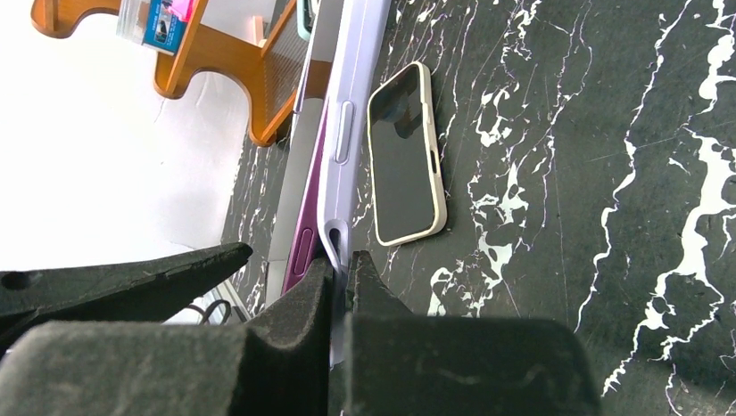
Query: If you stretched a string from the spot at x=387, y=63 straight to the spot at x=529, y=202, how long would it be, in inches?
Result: It comes to 8.6 in.
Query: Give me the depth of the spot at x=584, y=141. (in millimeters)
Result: About 216 mm.
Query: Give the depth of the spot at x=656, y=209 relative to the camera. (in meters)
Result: It's 0.184 m away.
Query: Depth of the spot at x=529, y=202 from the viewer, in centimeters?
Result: It's about 23.8 cm away.
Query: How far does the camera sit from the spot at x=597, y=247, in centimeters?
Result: Roughly 20.2 cm.
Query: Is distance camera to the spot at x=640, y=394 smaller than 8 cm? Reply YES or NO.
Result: NO.
